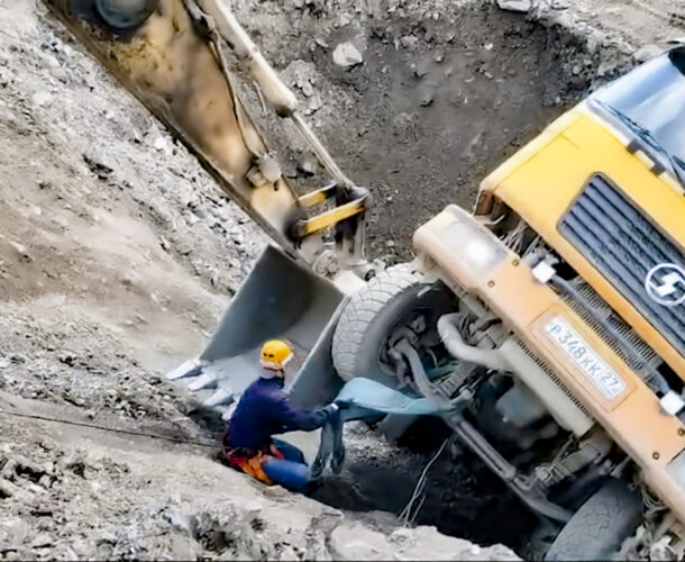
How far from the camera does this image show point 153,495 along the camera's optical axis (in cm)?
551

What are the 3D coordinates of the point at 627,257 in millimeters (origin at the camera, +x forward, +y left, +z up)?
(5617, -1328, 107)

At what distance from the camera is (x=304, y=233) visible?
6.80 meters

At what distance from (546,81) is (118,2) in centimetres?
666

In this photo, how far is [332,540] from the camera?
4.88m

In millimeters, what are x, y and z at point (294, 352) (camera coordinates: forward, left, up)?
(7281, 289, -431)

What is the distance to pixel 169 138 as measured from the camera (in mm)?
10469

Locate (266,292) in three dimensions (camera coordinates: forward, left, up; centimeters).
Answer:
(728, 46, -7)

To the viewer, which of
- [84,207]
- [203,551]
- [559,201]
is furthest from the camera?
[84,207]

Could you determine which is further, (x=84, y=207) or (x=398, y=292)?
(x=84, y=207)

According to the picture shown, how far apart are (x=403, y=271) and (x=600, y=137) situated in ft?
4.01

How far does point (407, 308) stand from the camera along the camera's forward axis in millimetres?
6238

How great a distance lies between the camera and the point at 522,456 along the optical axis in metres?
5.95

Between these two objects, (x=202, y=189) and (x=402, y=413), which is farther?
(x=202, y=189)

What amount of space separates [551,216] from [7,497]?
2.85 metres

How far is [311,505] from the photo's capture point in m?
5.64

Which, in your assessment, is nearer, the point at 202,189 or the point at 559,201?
the point at 559,201

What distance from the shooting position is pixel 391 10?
12.2 metres

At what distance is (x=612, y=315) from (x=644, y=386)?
0.39 meters

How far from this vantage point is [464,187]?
11477 mm

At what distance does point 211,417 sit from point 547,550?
2.13 metres

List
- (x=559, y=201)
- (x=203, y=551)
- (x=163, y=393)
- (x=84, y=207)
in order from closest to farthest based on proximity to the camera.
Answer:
(x=203, y=551) < (x=559, y=201) < (x=163, y=393) < (x=84, y=207)

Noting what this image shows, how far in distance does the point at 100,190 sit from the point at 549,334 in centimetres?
467
